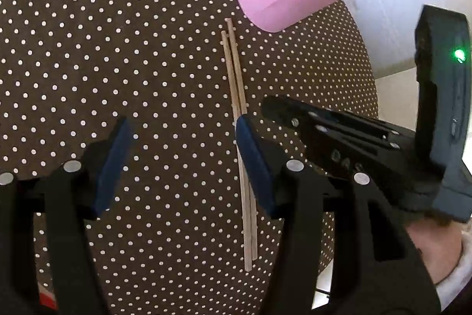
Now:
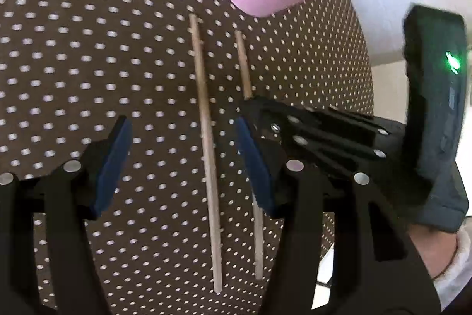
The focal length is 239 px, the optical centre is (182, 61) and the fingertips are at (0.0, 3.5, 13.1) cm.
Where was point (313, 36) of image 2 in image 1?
[318, 47]
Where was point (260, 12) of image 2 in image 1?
[273, 29]
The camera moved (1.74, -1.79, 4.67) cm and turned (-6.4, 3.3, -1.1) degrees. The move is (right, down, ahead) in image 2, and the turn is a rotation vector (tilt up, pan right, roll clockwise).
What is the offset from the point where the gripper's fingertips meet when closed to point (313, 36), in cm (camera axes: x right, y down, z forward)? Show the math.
In image 1: (318, 47)
Lens distortion: too large to triangulate
Depth ≈ 22.6 cm
Right of the camera ≈ 13.9 cm
Down from the camera ≈ -2.6 cm
Offset = (right, down, depth) − fingertips = (13.9, -2.6, 22.6) − (0.0, 3.5, 13.1) = (13.9, -6.1, 9.5) cm
If I closed now, would that point be between the fingertips? no
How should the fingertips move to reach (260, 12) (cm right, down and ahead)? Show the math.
In image 1: (273, 29)
Lens distortion: small
With the camera's turn undone = (273, 29) rotated by (6.4, -3.3, 1.1) degrees = (260, 4)
Disparity in y = 4 − 12 = -8 px, too small to triangulate
Depth ≈ 18.2 cm
Right of the camera ≈ 6.3 cm
Down from the camera ≈ -3.9 cm
Offset = (right, down, depth) − fingertips = (6.3, -3.9, 18.2) − (0.0, 3.5, 13.1) = (6.3, -7.4, 5.1) cm
If I closed now, would that point be between the fingertips? no
